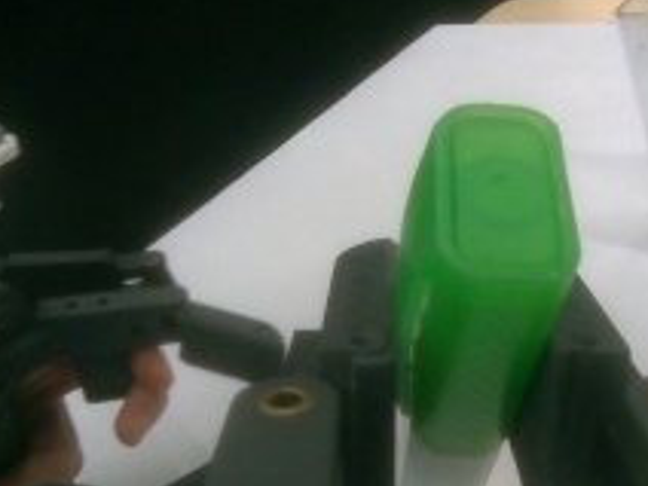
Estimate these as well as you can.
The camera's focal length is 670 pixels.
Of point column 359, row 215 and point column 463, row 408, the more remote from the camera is point column 359, row 215.
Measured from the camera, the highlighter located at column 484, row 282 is 0.07 m away.
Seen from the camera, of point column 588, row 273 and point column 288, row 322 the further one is point column 288, row 322.
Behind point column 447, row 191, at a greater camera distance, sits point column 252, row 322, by 0.17 m.
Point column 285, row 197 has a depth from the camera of 0.49 m.
